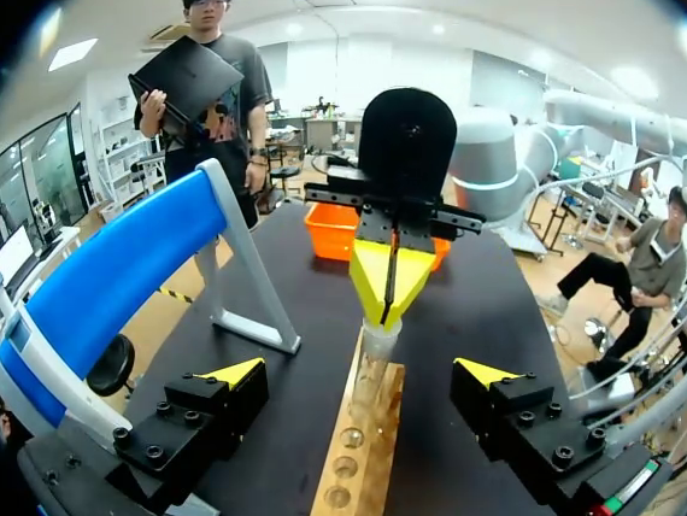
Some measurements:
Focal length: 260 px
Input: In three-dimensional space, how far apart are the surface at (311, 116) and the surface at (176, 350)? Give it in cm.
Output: 426.5 cm.
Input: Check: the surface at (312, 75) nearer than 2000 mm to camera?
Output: Nope.
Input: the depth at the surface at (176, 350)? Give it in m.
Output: 0.343 m.
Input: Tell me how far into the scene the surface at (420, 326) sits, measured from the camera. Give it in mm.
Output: 402 mm.
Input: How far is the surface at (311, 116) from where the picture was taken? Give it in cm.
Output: 378.1 cm.
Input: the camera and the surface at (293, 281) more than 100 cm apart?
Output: Nope.
